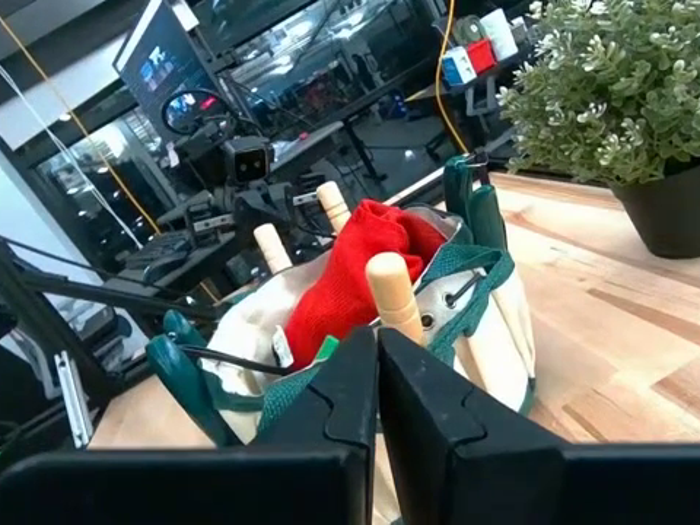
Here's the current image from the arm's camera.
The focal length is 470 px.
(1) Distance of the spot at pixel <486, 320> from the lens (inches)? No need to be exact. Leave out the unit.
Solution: 10
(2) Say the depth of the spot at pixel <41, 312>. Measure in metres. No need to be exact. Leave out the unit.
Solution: 0.69
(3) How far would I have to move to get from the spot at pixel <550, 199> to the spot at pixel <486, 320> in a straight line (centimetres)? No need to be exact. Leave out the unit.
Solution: 39
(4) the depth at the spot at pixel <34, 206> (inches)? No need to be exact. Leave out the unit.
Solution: 134
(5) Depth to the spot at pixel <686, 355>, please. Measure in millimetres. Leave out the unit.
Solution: 298
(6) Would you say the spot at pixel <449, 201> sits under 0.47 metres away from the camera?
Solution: Yes
